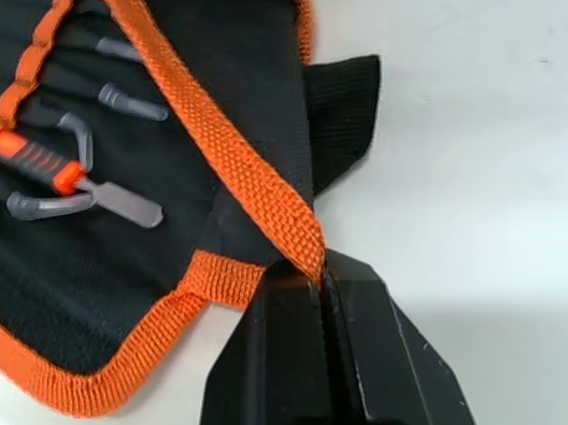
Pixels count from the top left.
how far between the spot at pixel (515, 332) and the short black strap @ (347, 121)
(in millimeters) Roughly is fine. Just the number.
61
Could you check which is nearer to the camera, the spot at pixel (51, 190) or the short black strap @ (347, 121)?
short black strap @ (347, 121)
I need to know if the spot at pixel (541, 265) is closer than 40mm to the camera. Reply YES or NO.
NO
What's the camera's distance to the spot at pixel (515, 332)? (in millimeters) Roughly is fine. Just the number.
99
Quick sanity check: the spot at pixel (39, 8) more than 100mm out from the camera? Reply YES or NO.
YES
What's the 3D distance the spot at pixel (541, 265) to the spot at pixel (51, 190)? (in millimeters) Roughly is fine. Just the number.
131
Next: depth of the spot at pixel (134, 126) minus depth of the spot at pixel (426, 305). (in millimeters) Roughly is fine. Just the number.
37
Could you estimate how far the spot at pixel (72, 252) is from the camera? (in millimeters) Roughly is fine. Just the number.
136
